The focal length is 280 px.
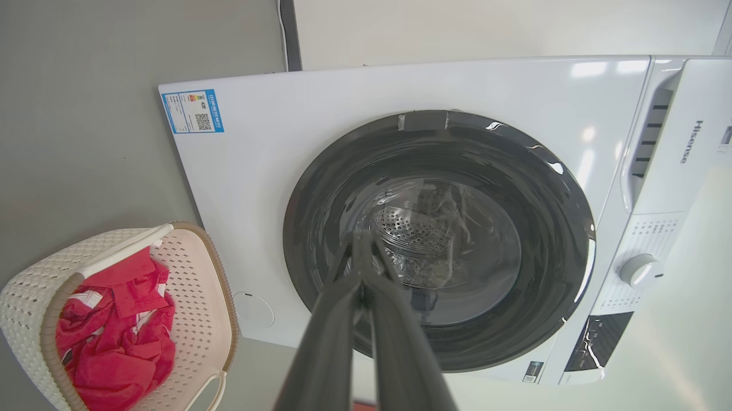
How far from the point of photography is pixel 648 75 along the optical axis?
0.368 m

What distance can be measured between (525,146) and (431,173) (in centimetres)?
13.5

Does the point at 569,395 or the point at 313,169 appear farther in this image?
the point at 569,395

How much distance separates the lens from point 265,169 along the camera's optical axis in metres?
0.505

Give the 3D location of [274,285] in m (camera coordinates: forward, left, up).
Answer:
(0.628, 0.204, -0.150)

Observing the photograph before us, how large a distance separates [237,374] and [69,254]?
0.575 meters

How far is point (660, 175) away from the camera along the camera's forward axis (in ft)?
1.387

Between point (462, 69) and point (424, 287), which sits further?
point (424, 287)

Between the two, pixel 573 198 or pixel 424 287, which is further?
pixel 424 287

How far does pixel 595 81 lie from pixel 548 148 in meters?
0.114

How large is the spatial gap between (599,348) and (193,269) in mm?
830

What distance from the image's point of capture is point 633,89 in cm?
37.8

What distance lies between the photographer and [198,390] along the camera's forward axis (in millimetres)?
450

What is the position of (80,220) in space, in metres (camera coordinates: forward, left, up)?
(0.387, 0.412, -0.001)

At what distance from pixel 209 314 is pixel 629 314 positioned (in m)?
0.828

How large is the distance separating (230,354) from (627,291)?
75.7 centimetres

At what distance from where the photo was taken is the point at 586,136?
1.351 feet

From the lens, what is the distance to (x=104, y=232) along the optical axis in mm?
421

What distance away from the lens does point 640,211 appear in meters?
0.450

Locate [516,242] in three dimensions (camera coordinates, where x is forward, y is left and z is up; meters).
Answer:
(0.457, -0.248, -0.038)

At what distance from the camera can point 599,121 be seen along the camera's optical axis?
1.317 ft
